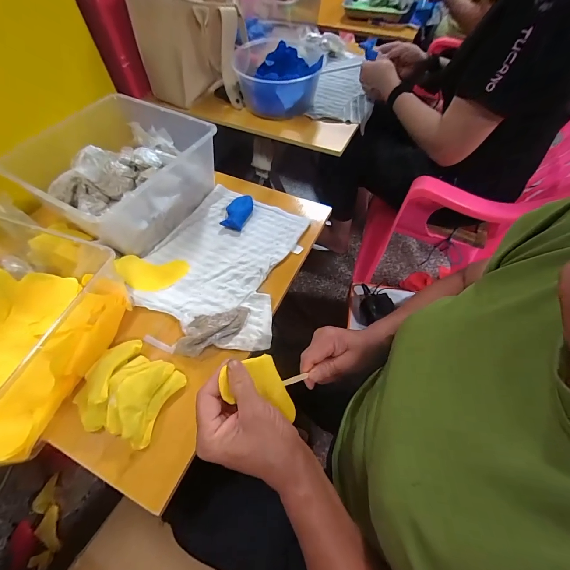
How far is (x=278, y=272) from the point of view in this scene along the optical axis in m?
0.571

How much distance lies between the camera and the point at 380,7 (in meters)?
1.307

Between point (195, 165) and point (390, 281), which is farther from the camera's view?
point (390, 281)

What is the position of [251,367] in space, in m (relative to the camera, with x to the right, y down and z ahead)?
(-0.033, 0.082, 0.299)

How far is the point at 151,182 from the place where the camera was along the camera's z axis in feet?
1.725

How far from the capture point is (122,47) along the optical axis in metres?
0.757

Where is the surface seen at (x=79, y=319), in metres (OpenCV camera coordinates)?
(-0.326, 0.055, 0.480)

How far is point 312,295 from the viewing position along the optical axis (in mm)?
1127

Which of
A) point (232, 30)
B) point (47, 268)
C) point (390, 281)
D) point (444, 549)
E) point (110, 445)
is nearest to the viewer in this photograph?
point (444, 549)

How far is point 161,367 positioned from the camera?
45.6 cm

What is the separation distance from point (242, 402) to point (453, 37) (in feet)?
4.875

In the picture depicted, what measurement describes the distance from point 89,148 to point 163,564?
0.824 metres

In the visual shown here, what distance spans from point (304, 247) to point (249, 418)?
1.325 ft

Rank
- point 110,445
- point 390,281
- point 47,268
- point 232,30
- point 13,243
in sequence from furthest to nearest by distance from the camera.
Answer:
1. point 390,281
2. point 232,30
3. point 13,243
4. point 47,268
5. point 110,445

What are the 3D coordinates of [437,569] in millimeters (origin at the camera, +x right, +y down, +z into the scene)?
(93, 175, 185)

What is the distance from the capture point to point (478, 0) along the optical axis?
1080 mm

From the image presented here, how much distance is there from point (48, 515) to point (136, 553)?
0.381 m

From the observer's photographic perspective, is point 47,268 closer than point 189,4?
Yes

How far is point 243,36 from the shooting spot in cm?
78.3

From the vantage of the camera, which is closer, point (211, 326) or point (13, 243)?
point (211, 326)

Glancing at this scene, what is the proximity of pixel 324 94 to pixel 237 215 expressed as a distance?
474 millimetres

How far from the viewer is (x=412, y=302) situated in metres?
0.453

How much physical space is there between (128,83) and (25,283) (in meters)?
0.600
